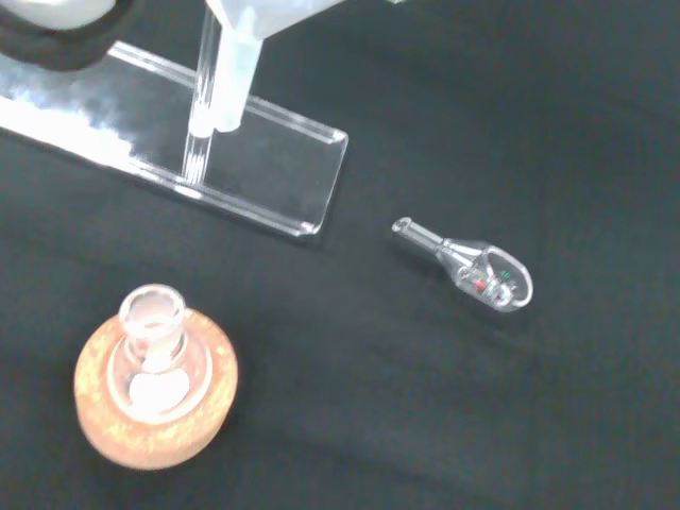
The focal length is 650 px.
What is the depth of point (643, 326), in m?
0.486
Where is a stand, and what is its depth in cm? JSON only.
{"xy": [202, 95], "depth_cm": 41.8}
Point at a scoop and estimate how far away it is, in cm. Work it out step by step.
Pixel: (473, 272)
Edge pixels: (398, 220), (530, 299)
Size in the image = √((530 - 398)² + (299 - 220)²) = 154 px
Physical size ≈ 10.7 cm
Depth = focal length × physical size / size in the image = 650 × 10.7 / 154 = 45.2 cm
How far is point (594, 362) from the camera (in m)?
0.455
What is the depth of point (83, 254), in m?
0.384
